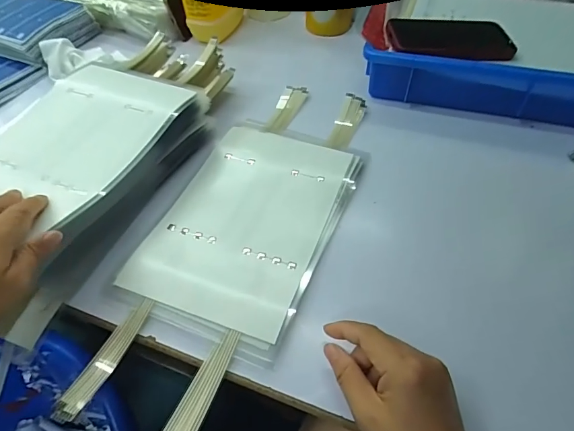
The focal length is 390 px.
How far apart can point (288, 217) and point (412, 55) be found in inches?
11.04

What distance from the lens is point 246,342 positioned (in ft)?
1.126

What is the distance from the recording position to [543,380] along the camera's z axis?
43.6cm

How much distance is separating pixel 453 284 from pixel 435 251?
6.0 cm

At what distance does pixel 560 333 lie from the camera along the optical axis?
1.325 feet

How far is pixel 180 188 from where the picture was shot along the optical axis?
46.7cm

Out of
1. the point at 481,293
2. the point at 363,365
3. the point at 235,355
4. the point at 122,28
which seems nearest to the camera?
the point at 363,365

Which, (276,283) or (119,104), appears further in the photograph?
(119,104)

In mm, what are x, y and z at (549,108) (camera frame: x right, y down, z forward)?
(340, -138, 506)

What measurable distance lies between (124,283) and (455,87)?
48.3cm

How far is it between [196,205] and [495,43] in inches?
18.36

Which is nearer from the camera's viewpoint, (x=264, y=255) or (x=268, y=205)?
(x=264, y=255)

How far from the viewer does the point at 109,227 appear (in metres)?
0.428

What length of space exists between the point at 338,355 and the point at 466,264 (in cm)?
32.3

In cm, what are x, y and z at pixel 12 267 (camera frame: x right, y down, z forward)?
(-20.2, 3.8, 28.8)

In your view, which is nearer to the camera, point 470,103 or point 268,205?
point 268,205

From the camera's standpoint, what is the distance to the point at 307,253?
39.9 centimetres

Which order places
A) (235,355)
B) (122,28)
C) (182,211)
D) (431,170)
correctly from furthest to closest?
(122,28) → (431,170) → (182,211) → (235,355)

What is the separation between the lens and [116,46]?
0.704 m

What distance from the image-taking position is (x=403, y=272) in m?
0.648

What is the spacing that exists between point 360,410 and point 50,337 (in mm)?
461

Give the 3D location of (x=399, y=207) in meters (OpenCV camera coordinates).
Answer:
(0.191, -0.014, 0.665)

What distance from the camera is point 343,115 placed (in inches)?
21.81
